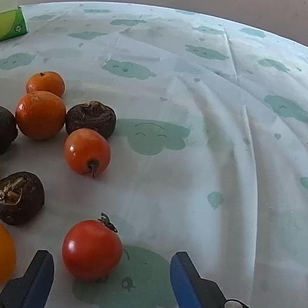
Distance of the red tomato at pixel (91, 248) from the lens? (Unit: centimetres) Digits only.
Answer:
11.4
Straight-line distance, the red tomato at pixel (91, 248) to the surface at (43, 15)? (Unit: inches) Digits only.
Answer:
22.2
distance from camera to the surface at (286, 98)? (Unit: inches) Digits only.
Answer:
11.7
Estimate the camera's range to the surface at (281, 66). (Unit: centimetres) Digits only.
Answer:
37.8
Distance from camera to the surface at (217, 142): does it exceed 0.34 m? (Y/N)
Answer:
N
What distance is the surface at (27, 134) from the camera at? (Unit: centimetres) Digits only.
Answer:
18.5
